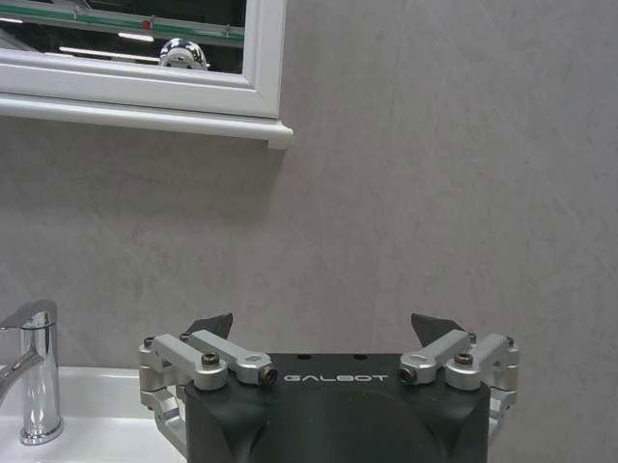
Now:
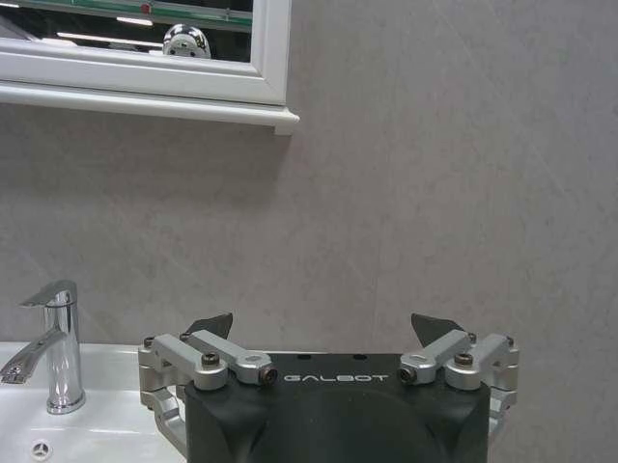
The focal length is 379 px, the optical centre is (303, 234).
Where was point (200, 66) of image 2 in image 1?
[192, 77]
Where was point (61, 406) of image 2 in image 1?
[36, 436]
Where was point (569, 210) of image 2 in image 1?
[572, 228]
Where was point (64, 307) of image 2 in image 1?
[42, 329]
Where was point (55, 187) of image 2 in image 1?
[38, 201]
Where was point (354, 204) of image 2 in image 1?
[351, 221]
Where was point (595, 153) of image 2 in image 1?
[598, 170]
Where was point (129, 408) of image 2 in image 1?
[112, 436]
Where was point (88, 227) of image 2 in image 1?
[72, 243]
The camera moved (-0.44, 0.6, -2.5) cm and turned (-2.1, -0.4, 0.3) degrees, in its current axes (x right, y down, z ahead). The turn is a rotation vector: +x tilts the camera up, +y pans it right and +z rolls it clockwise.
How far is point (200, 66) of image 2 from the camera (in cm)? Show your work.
Same point in image 1: (192, 77)
Lens distortion: small
Without the rotation = (192, 77) rotated by (2.1, 0.4, -0.3) degrees = (192, 61)
Shift in x = 192 - 200 = -8 px, too small to triangulate
Depth by eye ≈ 47.5 cm
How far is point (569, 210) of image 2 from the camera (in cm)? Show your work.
Same point in image 1: (572, 228)
Lens distortion: small
Without the rotation = (572, 228) rotated by (2.1, 0.4, -0.3) degrees = (576, 213)
Shift in x = 576 - 569 = 7 px, too small to triangulate
Depth by eye ≈ 67.2 cm
